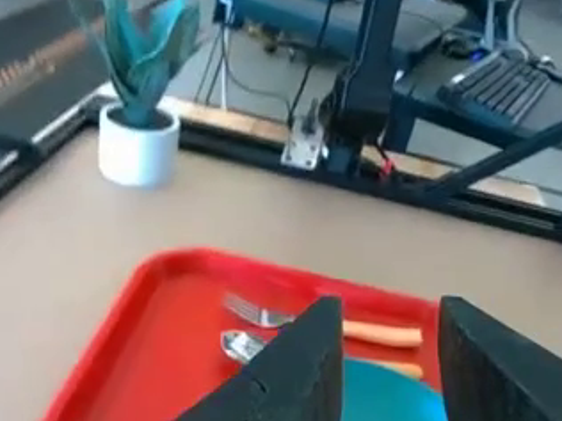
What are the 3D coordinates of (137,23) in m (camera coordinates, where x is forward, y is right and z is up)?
(0.759, -0.179, 0.237)

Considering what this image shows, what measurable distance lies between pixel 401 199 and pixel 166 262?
415mm

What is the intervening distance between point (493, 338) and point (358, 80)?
702mm

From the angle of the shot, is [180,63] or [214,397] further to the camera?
[180,63]

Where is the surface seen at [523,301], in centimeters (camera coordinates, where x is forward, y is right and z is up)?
(71.6, 31.5, -11.8)

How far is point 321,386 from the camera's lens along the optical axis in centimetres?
7.3

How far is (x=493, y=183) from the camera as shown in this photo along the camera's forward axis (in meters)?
0.971

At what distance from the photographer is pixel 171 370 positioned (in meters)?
0.521

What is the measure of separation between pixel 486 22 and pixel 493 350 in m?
1.736

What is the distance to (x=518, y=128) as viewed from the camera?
3.436ft

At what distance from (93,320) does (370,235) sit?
383mm

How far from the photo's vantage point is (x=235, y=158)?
922 millimetres

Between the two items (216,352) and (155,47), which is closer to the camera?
(216,352)

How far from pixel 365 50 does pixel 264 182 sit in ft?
0.819

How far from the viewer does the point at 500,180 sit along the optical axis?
0.981m

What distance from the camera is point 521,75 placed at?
4.313 ft

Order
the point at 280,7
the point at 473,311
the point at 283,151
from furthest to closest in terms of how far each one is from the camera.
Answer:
the point at 280,7
the point at 283,151
the point at 473,311

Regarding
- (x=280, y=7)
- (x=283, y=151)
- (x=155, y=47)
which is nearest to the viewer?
(x=155, y=47)

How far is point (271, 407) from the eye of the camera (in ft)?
0.211

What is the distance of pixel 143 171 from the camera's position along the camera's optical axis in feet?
2.611

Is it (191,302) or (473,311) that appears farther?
(191,302)

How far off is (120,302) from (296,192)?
0.370m

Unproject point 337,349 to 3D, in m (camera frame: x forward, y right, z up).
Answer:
(0.084, 0.008, -0.020)
